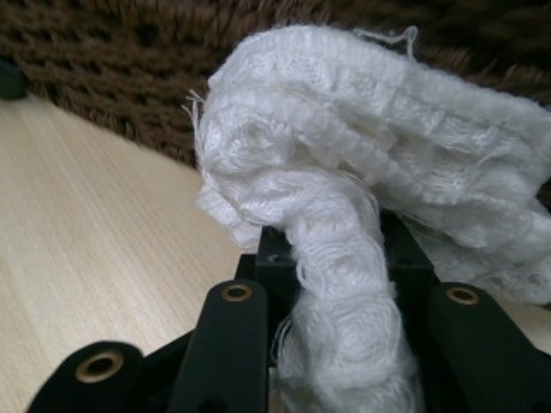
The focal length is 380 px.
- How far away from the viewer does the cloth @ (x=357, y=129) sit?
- I'd say 3.0 in.
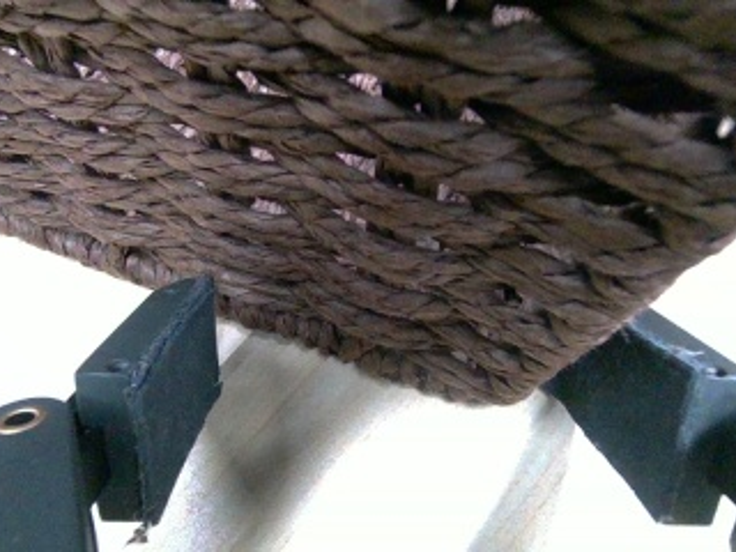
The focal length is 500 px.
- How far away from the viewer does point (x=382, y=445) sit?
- I'd say 3.9 in.
